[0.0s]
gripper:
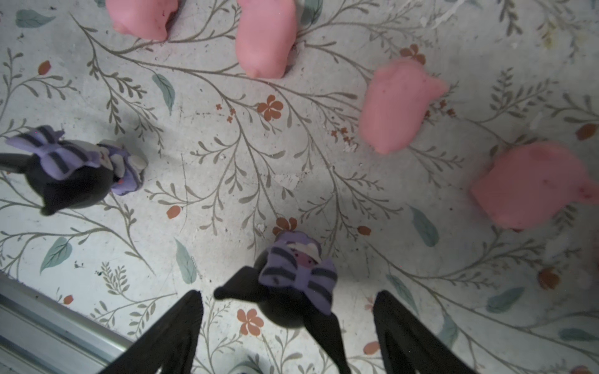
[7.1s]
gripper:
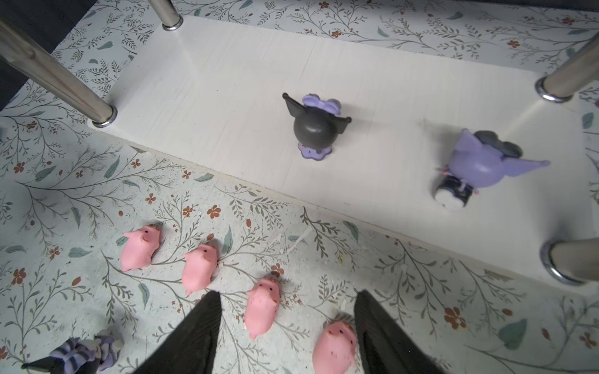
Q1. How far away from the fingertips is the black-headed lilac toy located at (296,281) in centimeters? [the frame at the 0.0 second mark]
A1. ~2.1 centimeters

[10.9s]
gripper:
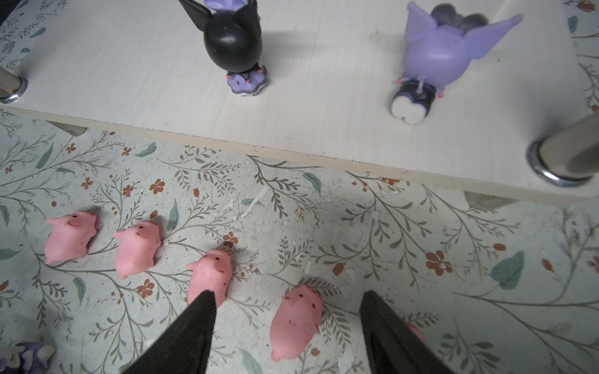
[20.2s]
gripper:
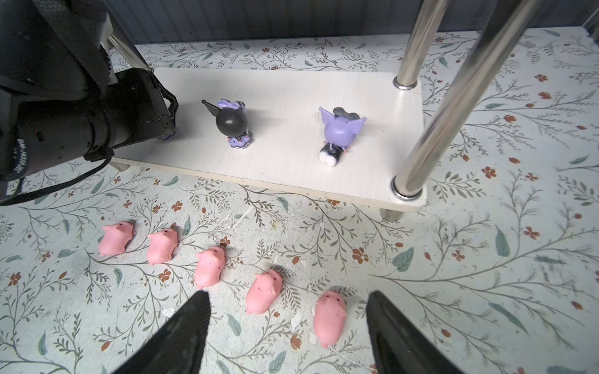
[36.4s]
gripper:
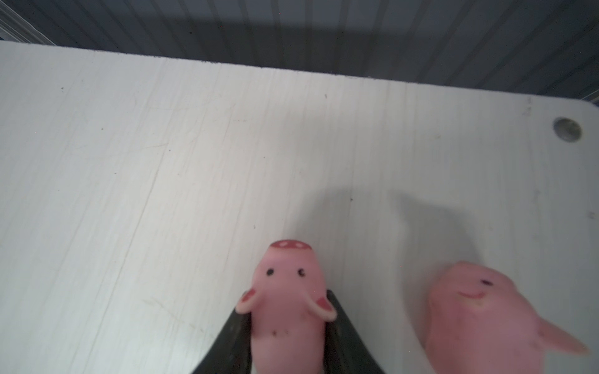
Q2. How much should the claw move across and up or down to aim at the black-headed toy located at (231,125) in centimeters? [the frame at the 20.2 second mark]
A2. 6.2 centimeters to the left and 3.3 centimeters up

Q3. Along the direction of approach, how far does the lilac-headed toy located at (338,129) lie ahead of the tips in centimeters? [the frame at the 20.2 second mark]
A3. ~16.5 centimeters

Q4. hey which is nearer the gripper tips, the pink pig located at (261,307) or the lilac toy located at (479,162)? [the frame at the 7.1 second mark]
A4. the pink pig

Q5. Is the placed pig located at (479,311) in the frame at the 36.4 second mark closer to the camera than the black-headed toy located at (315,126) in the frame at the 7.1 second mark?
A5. yes

